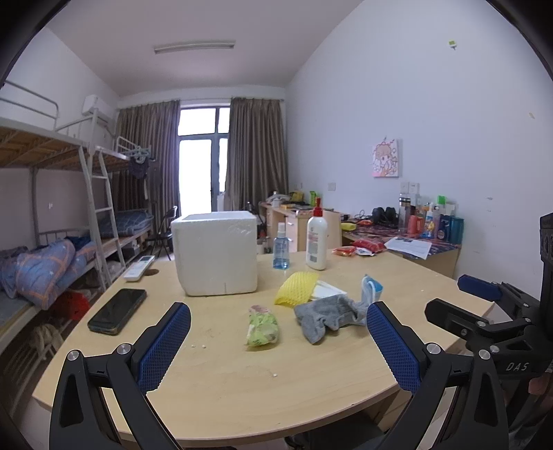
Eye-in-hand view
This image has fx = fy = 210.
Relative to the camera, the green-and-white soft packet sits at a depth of 27.7 cm.
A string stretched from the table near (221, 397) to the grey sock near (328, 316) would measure 19.6 cm.
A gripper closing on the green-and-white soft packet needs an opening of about 4.4 cm.
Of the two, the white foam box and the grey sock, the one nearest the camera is the grey sock.
